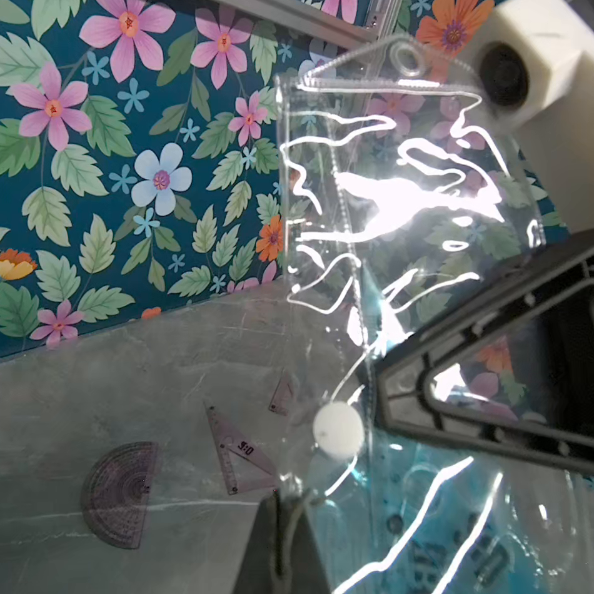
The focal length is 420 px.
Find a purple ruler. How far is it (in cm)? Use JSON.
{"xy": [114, 498], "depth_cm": 37.0}
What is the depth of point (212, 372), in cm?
53.8
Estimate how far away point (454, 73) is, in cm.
12.9
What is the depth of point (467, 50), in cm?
13.8
